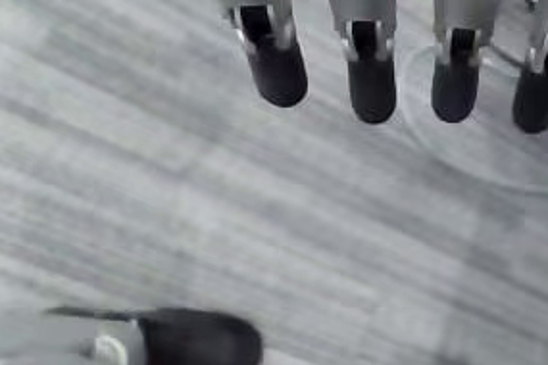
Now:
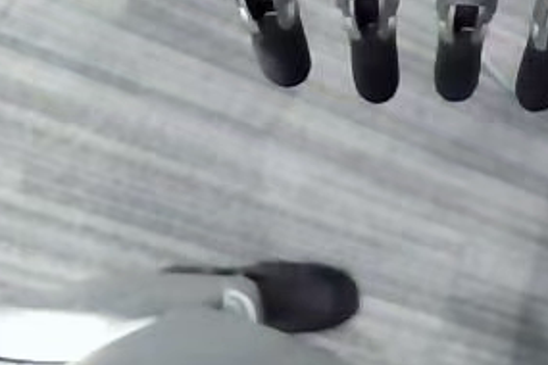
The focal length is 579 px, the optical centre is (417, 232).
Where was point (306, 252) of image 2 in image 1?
[211, 300]
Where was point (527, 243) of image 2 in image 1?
[441, 304]
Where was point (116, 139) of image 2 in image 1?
[16, 170]
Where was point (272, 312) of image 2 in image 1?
[162, 360]
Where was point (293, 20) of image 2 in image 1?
moved
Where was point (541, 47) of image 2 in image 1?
moved
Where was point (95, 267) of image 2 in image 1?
out of view
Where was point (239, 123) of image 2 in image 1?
[153, 164]
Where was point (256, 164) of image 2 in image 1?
[167, 206]
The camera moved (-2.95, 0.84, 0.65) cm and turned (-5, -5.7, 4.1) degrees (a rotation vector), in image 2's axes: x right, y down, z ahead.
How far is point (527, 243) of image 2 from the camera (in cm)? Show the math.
Match in image 1: (441, 304)
Lens distortion: small
With the camera's turn undone = (441, 304) rotated by (5, 5.7, -4.1) degrees = (502, 250)
Shift in x = 502 − 527 = -25 px
Pixels from centre = 502 − 417 = 85 px
Depth = (focal length × move right − pixels from centre × move ahead) / shift = (579 × (-2.95) − 85 × 0.65) / (-25) = (-1708.05 − 55.25) / (-25) = -1763.3 / (-25) = 70.5 cm
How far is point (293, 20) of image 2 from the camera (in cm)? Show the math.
Match in image 1: it moved, so can't triangulate
Depth ≈ 14.4 cm
